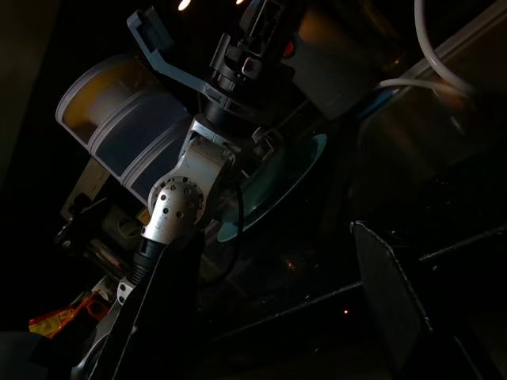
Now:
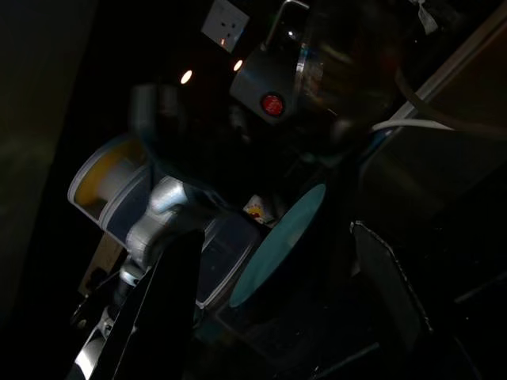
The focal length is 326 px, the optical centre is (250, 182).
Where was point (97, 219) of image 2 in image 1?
[85, 143]
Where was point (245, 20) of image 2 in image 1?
out of view
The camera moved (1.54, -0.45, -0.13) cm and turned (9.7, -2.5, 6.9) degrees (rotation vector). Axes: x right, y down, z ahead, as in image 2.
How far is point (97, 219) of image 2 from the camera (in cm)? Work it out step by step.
In image 1: (85, 143)
Lens distortion: small
Corrected for the turn = (85, 143) rotated by (-9.7, 2.5, -6.9) degrees = (102, 217)
Disparity in x = 102 - 97 = 5 px, too small to triangulate
Estimated depth: about 73.4 cm
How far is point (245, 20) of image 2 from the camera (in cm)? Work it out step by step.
In image 1: out of view, so can't triangulate
Estimated depth: about 71.6 cm
